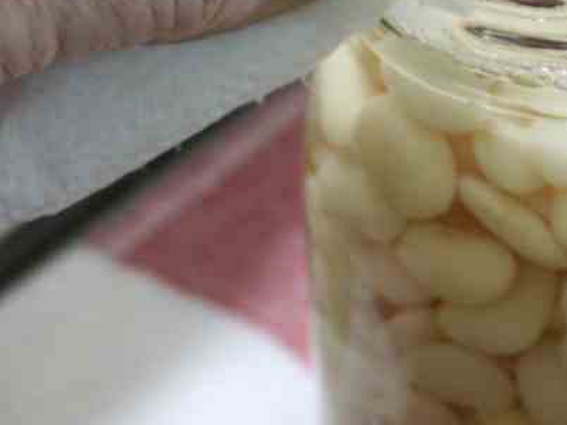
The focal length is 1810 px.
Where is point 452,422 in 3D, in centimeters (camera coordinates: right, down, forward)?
(4, 4, 38)

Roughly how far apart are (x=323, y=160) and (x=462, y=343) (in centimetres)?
5

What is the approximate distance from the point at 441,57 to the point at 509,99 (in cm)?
2

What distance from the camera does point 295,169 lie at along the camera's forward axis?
545 millimetres

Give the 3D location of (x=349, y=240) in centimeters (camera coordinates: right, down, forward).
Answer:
(1, 1, 38)

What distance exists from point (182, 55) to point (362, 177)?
6 centimetres

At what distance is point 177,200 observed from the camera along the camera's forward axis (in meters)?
0.54

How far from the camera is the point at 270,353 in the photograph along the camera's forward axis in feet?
1.62

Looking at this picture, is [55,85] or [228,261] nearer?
[55,85]

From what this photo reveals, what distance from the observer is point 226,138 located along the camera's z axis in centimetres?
56

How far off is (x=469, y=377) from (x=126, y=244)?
18 cm

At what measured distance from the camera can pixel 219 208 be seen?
0.53 meters

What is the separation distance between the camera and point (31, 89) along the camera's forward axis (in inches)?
12.5

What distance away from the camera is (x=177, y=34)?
310 mm

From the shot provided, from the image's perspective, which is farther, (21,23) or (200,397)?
(200,397)

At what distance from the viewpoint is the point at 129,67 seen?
1.05 ft

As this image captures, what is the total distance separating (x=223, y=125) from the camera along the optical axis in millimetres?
564

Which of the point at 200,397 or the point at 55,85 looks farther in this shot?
the point at 200,397

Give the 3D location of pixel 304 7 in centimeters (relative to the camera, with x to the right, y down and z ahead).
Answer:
(0, -4, 32)

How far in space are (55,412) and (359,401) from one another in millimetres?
105

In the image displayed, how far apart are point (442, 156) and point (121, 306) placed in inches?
6.9

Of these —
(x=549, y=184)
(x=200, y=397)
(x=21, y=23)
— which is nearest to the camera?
(x=21, y=23)

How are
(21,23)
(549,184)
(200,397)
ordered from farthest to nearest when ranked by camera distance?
(200,397) → (549,184) → (21,23)
